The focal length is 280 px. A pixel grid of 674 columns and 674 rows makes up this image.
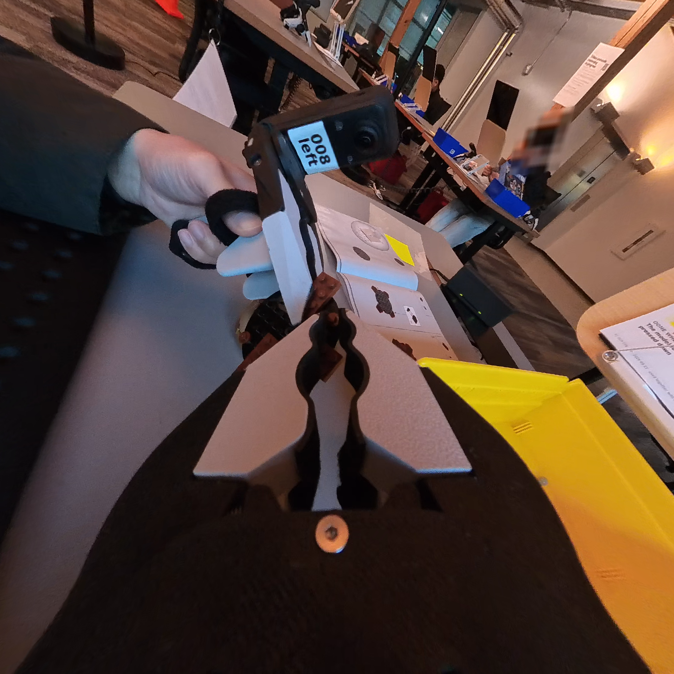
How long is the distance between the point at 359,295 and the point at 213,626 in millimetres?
379

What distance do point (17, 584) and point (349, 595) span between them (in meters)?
0.18

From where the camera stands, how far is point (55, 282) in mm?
192

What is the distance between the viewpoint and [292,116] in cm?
21.5

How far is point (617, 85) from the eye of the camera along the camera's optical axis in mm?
4242

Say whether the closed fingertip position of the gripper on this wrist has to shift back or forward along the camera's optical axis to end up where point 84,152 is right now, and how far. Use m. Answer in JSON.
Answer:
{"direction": "forward", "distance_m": 0.031}

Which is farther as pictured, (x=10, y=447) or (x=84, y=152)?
(x=84, y=152)

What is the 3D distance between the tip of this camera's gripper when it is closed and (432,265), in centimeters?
54.9

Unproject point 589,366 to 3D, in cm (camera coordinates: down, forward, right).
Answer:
(34.1, 325.0, 289.9)

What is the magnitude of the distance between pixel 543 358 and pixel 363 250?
9.575 ft

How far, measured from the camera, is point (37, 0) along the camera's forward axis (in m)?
1.94

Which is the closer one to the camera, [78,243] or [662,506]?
[78,243]

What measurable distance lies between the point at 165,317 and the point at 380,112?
226 mm

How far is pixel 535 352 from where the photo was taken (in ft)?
8.84

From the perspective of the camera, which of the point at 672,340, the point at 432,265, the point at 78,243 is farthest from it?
the point at 432,265

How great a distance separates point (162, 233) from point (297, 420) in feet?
0.99

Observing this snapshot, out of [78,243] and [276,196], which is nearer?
[276,196]

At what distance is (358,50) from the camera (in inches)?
180.50

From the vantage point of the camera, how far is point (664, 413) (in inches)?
11.42

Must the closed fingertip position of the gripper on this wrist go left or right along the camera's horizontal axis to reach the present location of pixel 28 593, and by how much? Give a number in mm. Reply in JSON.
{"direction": "left", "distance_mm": 135}

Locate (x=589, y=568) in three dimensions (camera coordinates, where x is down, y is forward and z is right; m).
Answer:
(0.251, 0.306, 0.273)

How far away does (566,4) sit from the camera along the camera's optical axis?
14.349 ft

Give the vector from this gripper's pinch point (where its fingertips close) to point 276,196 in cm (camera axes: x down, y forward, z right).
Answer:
(-6.7, 0.9, -3.3)

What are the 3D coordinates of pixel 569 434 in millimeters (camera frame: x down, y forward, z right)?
(118, 342, 282)

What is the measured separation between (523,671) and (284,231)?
16.9 centimetres

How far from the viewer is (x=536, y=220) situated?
7.280 ft

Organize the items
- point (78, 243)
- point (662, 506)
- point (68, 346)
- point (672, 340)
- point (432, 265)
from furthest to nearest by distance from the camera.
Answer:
point (432, 265), point (672, 340), point (662, 506), point (78, 243), point (68, 346)
